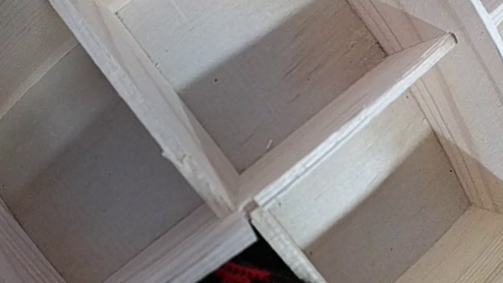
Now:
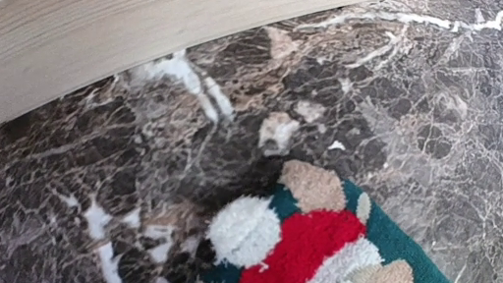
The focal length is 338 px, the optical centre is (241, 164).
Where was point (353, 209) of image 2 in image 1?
out of view
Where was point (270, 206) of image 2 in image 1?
out of view
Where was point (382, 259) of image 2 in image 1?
out of view
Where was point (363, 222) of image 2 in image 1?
out of view
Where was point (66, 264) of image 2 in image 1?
out of view
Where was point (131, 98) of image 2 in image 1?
out of view
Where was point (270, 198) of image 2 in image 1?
out of view
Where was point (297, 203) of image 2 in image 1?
out of view
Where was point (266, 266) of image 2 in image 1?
out of view
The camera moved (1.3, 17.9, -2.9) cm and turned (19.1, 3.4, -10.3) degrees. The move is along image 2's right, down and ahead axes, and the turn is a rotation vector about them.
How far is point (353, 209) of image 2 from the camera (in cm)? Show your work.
Same point in image 1: out of view, so can't triangulate
Estimated depth: about 10.7 cm
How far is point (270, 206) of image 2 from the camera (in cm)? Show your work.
Same point in image 1: out of view, so can't triangulate
Estimated depth: about 10.1 cm
